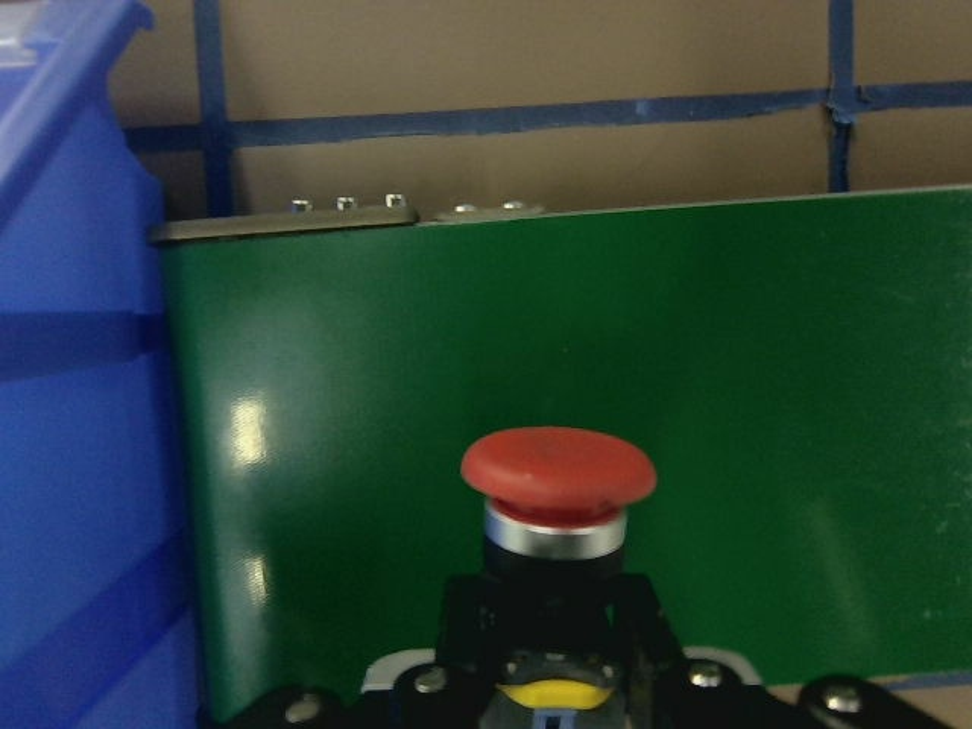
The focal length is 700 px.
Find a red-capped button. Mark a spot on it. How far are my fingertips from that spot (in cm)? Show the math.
Where the fingertips would meet: pixel (544, 619), depth ≈ 16.0 cm
Red-capped button: pixel (558, 477), depth ≈ 14.7 cm
Ahead = object depth − fingertip depth = 14.7 − 16.0 = -1.3 cm
Right of the fingertips ≈ 0.2 cm
Down from the fingertips ≈ -3.5 cm
Straight-line distance = √(ahead² + right² + down²) = √((-1.3)² + 0.2² + (-3.5)²) = 3.7 cm
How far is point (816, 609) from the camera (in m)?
0.21
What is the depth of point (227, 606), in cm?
20.6
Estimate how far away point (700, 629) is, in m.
0.21
